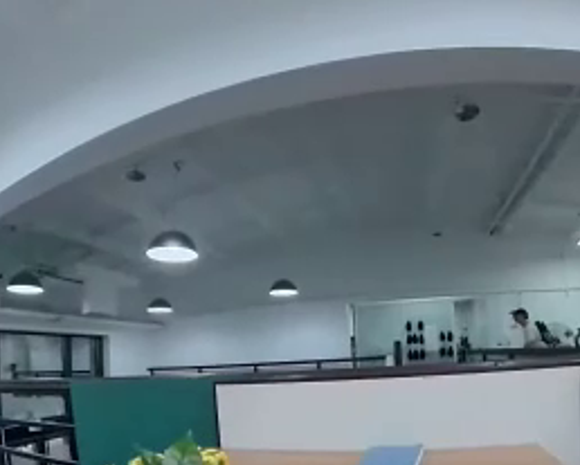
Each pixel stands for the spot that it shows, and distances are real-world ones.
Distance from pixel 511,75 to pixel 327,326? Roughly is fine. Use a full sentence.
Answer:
The straight-line distance between pixel 327,326 and pixel 511,75 is 451cm.
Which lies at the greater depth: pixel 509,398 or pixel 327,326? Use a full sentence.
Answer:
Between pixel 509,398 and pixel 327,326, the more distant from the lens is pixel 327,326.
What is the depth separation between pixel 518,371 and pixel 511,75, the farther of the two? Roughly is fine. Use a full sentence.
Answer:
The distance from the camera to pixel 511,75 minus the distance to pixel 518,371 comes out to 52cm.
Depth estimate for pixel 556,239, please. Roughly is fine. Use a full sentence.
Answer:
The camera depth at pixel 556,239 is 462cm.
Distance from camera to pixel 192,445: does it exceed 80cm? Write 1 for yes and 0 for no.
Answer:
0
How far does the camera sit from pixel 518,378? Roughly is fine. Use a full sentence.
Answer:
Pixel 518,378 appears at a camera distance of 71cm.
